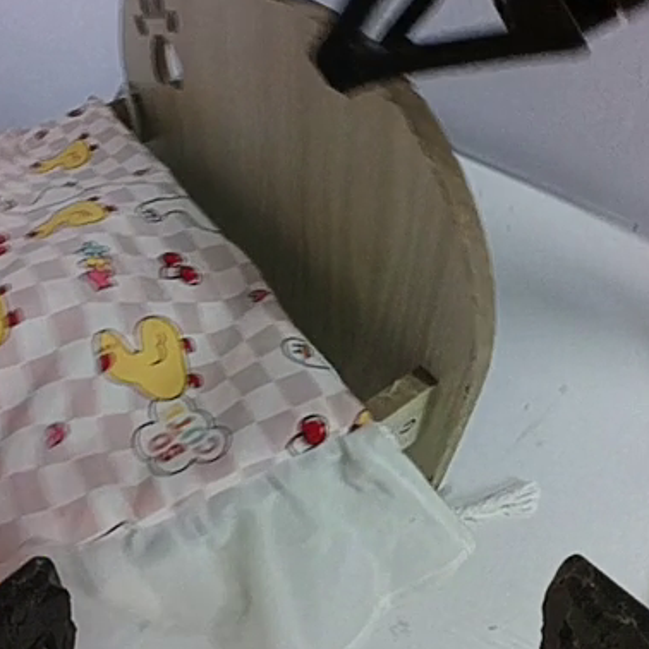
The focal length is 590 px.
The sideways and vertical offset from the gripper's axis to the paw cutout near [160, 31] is 0.09 m to the left and 0.09 m up.
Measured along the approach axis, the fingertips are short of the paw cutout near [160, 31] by 0.30 m.
